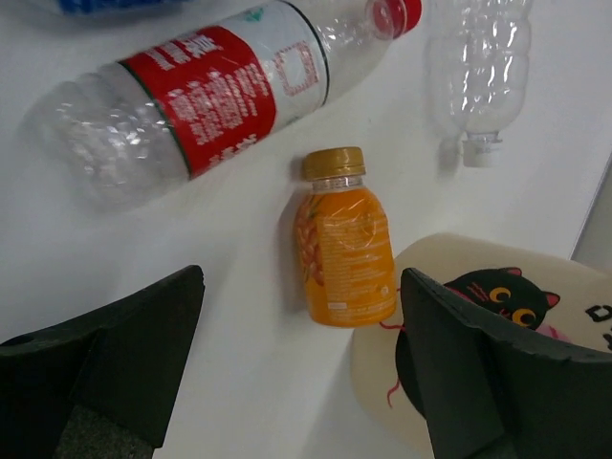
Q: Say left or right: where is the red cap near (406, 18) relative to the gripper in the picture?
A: Right.
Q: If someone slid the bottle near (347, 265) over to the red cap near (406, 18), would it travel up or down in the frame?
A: Up.
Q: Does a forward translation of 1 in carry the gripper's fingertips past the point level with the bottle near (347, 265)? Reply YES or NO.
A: NO.
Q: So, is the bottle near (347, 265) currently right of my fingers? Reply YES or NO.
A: YES.
